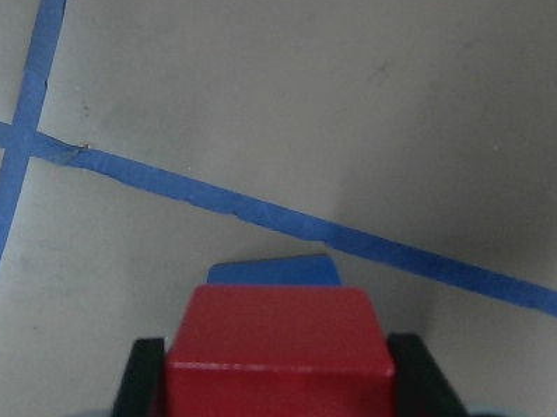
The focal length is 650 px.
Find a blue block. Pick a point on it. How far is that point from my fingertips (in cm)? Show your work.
Where the fingertips would meet: pixel (274, 371), depth ≈ 16.0 cm
Blue block: pixel (269, 270), depth ≈ 24.3 cm
Ahead = object depth - fingertip depth = 24.3 - 16.0 = 8.3 cm
Right of the fingertips ≈ 0.4 cm
Down from the fingertips ≈ -0.8 cm
Straight-line distance = √(ahead² + right² + down²) = √(8.3² + 0.4² + (-0.8)²) = 8.3 cm
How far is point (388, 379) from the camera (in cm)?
13.8
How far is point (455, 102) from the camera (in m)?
0.24
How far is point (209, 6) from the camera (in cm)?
24.0
